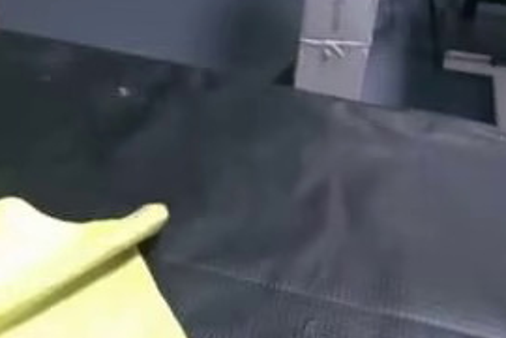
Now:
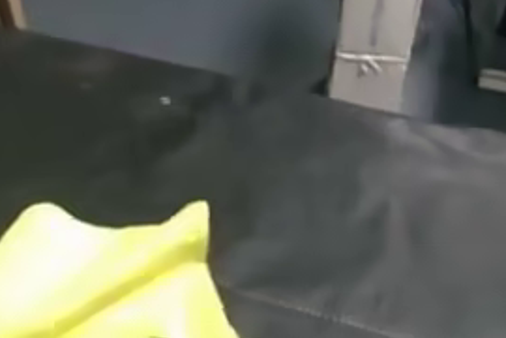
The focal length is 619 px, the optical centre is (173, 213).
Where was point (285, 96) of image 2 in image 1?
[236, 84]
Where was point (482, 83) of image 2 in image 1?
[446, 64]
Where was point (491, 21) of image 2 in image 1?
[455, 3]
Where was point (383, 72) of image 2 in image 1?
[346, 56]
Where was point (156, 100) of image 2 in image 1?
[115, 91]
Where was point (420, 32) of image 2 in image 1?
[385, 16]
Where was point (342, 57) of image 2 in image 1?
[306, 42]
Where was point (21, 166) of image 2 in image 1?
out of view
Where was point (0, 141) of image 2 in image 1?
out of view
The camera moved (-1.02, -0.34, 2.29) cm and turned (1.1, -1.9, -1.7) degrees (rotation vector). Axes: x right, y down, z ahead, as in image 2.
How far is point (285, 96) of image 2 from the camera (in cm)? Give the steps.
Same point in image 1: (236, 84)
Lens distortion: small
Corrected for the turn = (236, 84) rotated by (-1.1, 1.9, 1.7) degrees = (260, 98)
Parallax in x = 260 - 285 = -25 px
Pixels from centre = 260 - 173 = 87 px
Depth = (focal length * move right - pixels from centre * move ahead) / parallax = (619 * (-1.02) - 87 * 2.29) / (-25) = (-631.38 - 199.23) / (-25) = -830.61 / (-25) = 33.2 cm
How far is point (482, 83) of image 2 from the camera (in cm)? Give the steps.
Same point in image 1: (446, 64)
Lens distortion: small
Corrected for the turn = (446, 64) rotated by (-1.1, 1.9, 1.7) degrees = (474, 83)
Parallax in x = 474 - 482 = -8 px, too small to triangulate
Depth ≈ 169.9 cm
